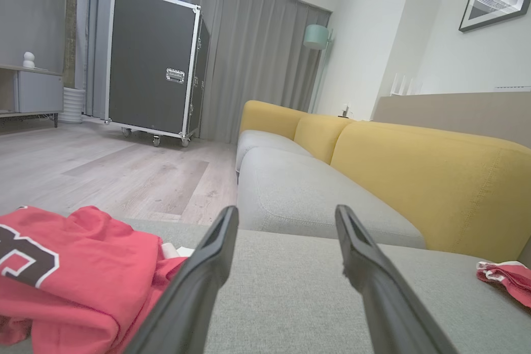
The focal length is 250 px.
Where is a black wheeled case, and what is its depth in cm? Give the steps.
Pixel: (153, 71)
Endpoints: (109, 70), (195, 74)
Size in the image = sqrt((195 - 109)^2 + (74 - 70)^2) = 86 px
Actual size ≈ 72.4 cm
Depth = focal length * actual size / size in the image = 250 * 72.4 / 86 = 210.5 cm
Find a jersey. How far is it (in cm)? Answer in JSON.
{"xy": [62, 274], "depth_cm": 18.0}
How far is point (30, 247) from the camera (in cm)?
18.4
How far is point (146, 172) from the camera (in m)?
1.663
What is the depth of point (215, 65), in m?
3.206
